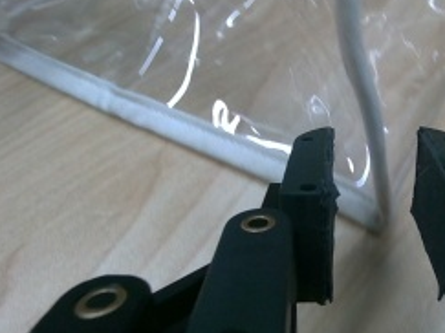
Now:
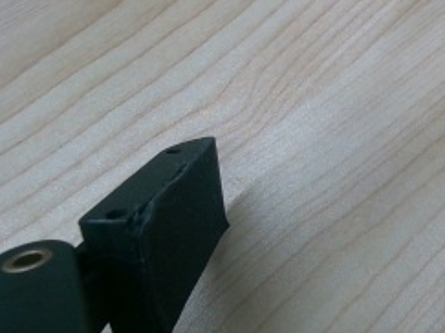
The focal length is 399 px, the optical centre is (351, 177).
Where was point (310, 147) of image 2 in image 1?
out of view
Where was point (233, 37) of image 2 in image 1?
out of view
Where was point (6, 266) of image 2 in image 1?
on the gripper
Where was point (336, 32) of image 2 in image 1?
out of view
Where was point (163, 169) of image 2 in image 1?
on the gripper
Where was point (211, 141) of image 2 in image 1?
on the gripper
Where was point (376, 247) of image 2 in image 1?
out of view
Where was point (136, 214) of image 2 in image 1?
on the gripper
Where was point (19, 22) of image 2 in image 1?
out of view
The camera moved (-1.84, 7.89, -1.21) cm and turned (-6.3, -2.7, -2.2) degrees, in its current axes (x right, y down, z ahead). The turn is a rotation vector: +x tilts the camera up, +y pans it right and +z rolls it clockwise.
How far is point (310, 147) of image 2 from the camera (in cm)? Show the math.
Same point in image 1: out of view, so can't triangulate
Depth by eye ≈ 11.3 cm
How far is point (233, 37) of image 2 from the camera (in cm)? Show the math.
Same point in image 1: out of view, so can't triangulate
Depth by eye ≈ 12.8 cm
